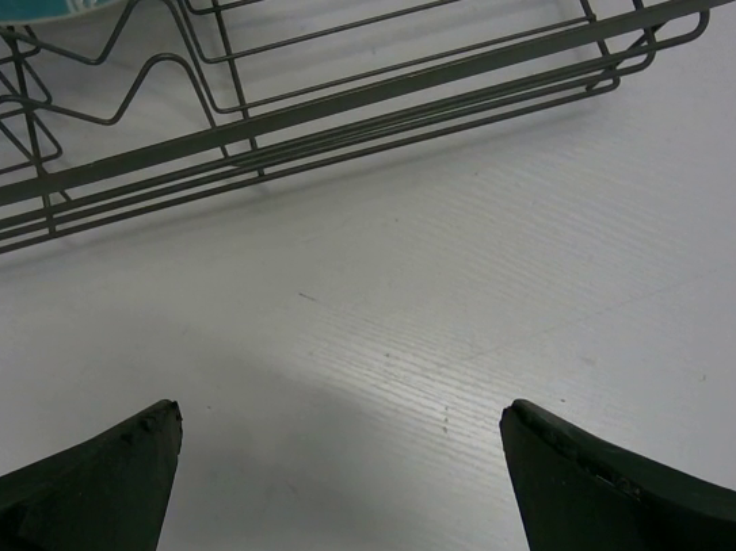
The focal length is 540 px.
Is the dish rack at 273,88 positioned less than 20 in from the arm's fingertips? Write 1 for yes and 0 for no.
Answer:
1
